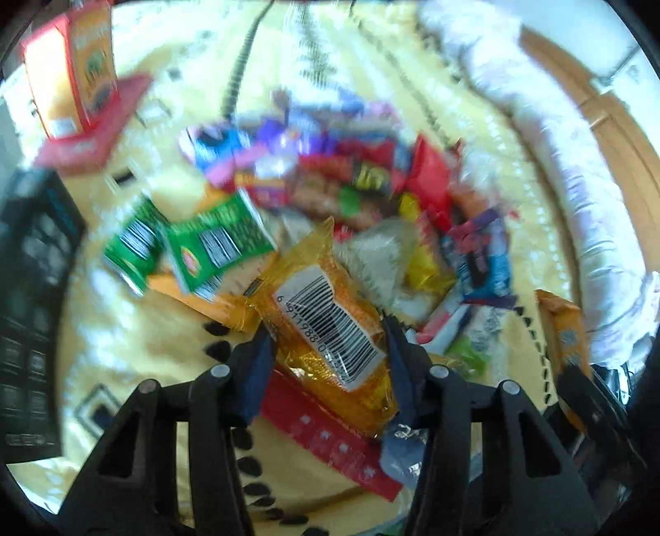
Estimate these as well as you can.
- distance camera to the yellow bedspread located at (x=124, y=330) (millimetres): 115
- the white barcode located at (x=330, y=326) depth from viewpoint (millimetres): 107
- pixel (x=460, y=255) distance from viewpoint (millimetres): 206
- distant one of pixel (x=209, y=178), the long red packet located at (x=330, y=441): pixel (x=209, y=178)
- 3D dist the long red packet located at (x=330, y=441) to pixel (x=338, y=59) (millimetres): 540
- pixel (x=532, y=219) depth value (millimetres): 338
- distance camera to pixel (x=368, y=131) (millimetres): 226
